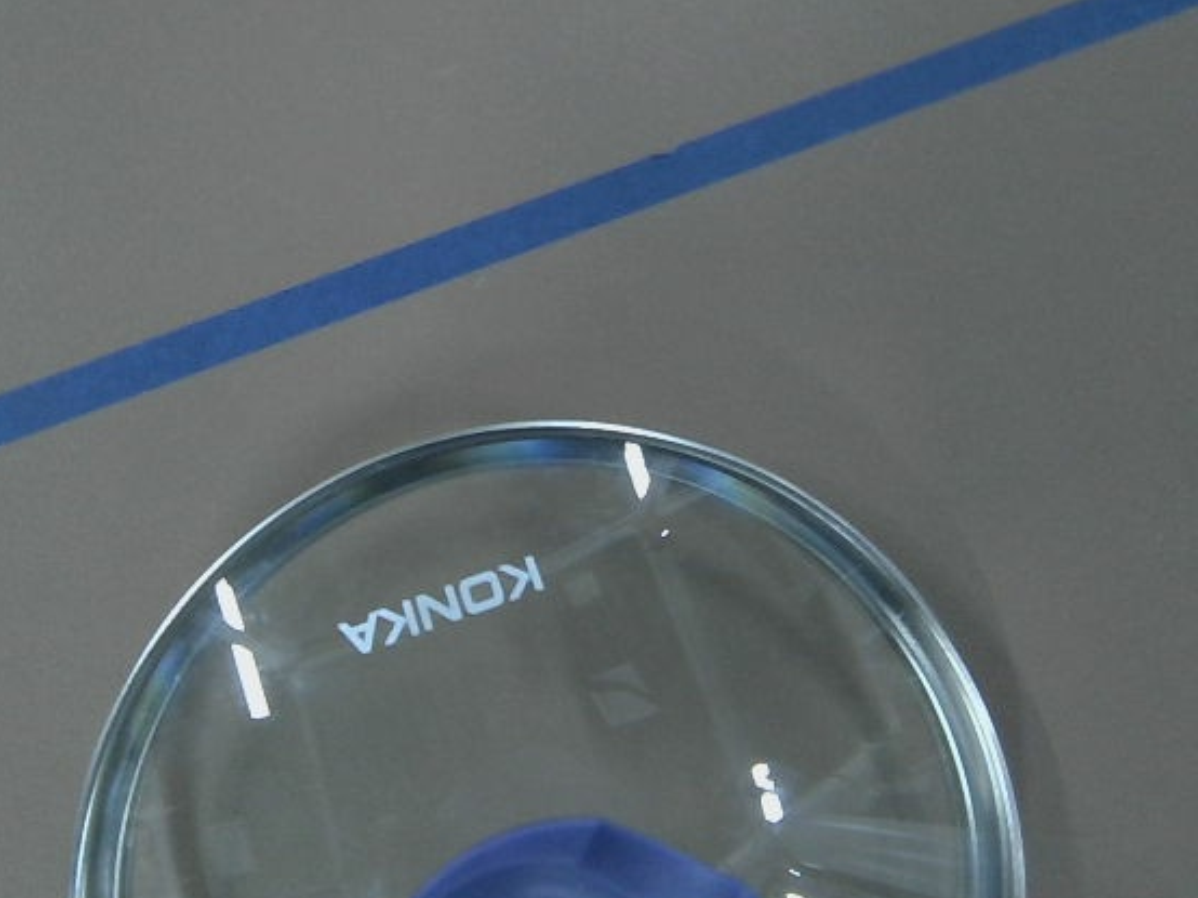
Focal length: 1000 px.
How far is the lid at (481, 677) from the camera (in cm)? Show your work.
Physical span ≈ 16.6 cm
Endpoints: (132, 677), (967, 677)
Span in the image = 967 - 132 = 835 px
Depth = focal length · physical span / span in the image = 1000 · 16.6 / 835 = 19.9 cm
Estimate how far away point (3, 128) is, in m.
0.21
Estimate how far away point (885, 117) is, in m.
0.21
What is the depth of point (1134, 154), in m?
0.21
